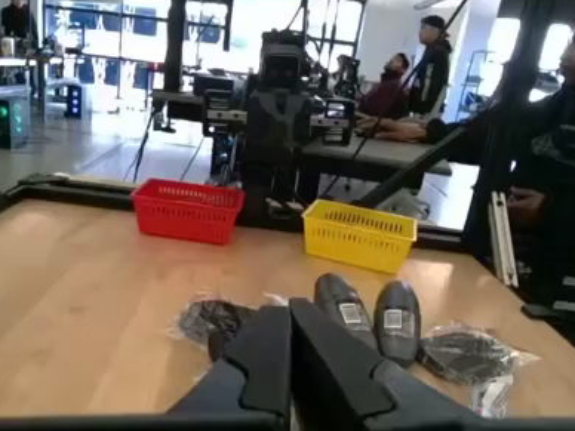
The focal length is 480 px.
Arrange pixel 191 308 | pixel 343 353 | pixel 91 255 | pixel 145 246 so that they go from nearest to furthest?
pixel 343 353 → pixel 191 308 → pixel 91 255 → pixel 145 246

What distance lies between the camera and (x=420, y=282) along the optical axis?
654mm

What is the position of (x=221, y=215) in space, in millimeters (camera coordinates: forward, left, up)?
(650, 91, 0)

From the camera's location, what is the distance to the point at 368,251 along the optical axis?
2.159ft

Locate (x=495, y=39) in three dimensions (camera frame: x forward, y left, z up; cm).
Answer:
(416.0, -169.5, 144.7)

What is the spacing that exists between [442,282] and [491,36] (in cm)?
413.4

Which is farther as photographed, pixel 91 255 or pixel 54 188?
pixel 54 188

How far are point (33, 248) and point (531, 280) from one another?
2.456 feet

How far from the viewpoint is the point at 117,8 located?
4.367 metres

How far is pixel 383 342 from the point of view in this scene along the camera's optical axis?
0.457m

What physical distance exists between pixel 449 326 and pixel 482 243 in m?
0.297

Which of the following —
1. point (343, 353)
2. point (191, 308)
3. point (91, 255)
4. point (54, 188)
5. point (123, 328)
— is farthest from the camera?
point (54, 188)

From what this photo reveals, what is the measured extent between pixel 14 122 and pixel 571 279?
4501 millimetres

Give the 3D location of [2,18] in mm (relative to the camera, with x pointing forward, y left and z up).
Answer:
(4113, 2568, 1780)

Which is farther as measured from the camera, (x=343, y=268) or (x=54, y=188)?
(x=54, y=188)

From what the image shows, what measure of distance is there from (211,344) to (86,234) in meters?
0.303

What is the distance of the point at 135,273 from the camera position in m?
0.541

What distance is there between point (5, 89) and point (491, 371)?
15.435 ft

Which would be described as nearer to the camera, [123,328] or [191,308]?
[123,328]

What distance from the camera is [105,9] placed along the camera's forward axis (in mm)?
4372

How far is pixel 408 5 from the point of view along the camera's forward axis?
14.163 feet

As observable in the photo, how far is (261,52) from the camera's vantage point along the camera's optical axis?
619 millimetres

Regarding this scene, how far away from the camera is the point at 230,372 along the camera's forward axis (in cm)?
6.9
